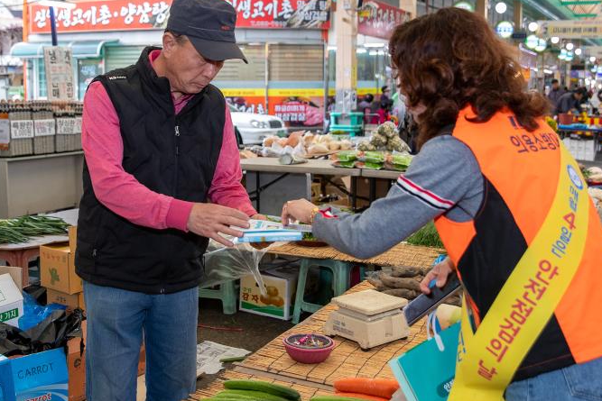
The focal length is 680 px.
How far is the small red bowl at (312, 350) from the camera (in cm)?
325.4
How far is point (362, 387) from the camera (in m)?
2.865
